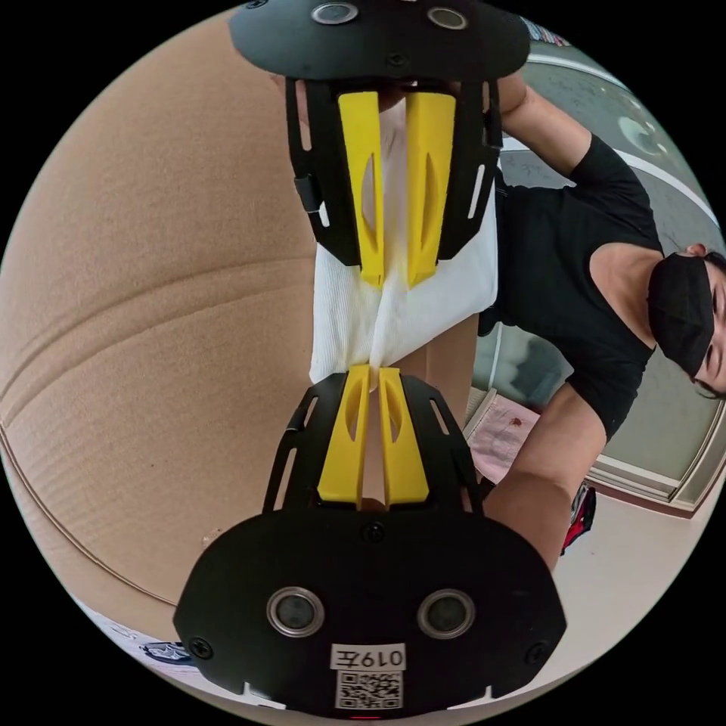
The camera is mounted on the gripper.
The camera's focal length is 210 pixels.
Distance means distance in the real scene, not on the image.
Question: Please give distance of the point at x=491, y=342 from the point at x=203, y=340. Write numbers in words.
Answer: seventy-eight inches

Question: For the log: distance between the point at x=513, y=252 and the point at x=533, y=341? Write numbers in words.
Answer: fifty-eight inches

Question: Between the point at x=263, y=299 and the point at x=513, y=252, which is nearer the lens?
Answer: the point at x=263, y=299

